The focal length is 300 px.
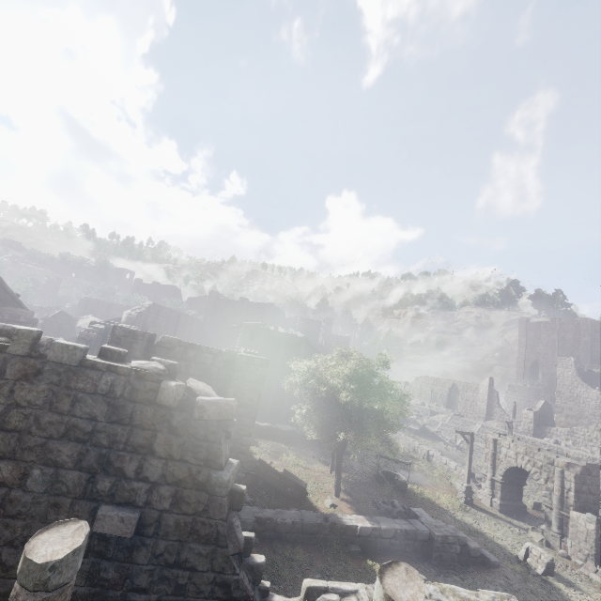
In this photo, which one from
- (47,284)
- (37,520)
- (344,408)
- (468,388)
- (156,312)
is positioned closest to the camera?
(37,520)

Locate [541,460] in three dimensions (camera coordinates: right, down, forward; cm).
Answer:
(1539, 1023, 1920)

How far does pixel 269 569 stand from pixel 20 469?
852cm

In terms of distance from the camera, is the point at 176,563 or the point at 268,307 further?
the point at 268,307

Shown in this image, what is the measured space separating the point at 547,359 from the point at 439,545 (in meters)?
55.8

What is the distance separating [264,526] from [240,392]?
5.25 m

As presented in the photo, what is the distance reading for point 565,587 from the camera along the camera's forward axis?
1336 cm

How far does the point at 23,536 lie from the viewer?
484 centimetres

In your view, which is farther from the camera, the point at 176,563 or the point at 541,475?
the point at 541,475

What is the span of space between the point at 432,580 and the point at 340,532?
3.77 metres

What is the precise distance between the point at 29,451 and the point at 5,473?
17.8 inches

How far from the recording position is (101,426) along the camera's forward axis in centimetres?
527

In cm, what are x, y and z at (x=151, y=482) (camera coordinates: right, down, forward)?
(-261, 319, 528)

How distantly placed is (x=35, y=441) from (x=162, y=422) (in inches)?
79.9

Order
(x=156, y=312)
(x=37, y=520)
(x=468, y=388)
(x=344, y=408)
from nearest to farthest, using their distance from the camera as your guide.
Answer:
(x=37, y=520)
(x=344, y=408)
(x=156, y=312)
(x=468, y=388)

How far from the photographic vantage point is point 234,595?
527cm

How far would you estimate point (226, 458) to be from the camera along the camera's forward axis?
5.85 m

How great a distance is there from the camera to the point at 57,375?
5.27 m

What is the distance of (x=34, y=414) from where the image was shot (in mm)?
5125

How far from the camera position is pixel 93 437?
5227mm

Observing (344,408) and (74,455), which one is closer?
(74,455)

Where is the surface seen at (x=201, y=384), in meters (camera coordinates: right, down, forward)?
(-1.95, 1.65, 5.91)

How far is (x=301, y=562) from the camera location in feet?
35.0
